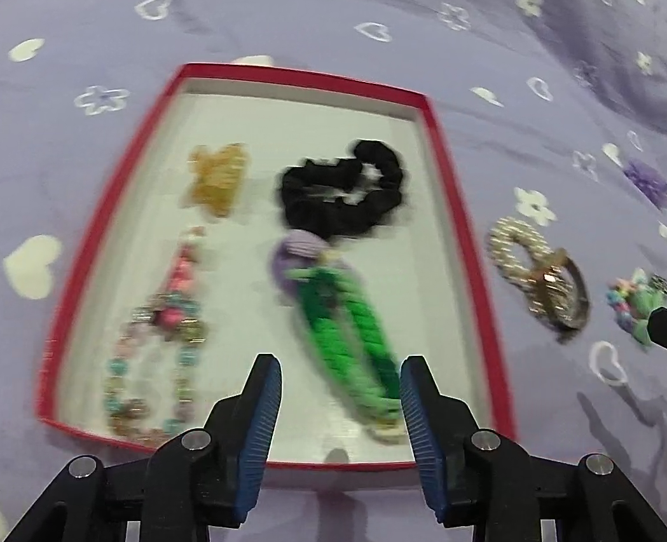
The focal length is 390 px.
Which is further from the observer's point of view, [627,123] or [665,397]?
[627,123]

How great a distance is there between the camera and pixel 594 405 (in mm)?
201

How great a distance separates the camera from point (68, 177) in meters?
0.208

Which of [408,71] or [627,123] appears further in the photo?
[627,123]

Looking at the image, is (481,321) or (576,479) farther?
(481,321)

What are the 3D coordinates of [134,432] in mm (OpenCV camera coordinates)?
(-88, 71, 147)

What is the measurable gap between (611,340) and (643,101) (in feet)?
1.719

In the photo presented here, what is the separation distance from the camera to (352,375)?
0.173 m

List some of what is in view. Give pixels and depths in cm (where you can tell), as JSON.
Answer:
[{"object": "gold clip", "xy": [219, 177], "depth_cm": 21.7}, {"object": "green braided clip", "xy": [352, 333], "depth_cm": 18.7}, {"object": "beaded bracelet", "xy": [149, 371]}, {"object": "red-rimmed tray", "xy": [444, 180], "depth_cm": 26.0}, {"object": "black scrunchie", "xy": [343, 193]}]

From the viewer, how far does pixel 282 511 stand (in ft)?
0.457

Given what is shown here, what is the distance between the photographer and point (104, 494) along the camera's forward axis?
0.063 metres

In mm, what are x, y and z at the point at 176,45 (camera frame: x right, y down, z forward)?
(-148, -211, 303)

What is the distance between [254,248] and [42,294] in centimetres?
12.4

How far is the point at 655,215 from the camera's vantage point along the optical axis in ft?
1.204

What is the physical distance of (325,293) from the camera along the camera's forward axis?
18.9cm

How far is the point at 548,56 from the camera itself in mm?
458

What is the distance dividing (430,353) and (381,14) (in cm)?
39.0

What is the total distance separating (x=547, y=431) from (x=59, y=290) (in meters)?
0.277
